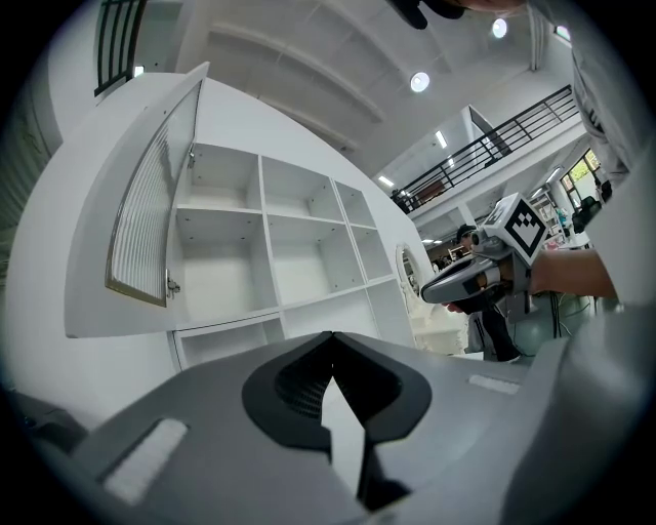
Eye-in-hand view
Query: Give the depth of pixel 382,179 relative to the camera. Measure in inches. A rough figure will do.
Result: 200 inches
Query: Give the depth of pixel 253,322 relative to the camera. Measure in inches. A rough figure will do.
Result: 14 inches
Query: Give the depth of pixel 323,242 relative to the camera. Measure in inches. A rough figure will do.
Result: 34 inches
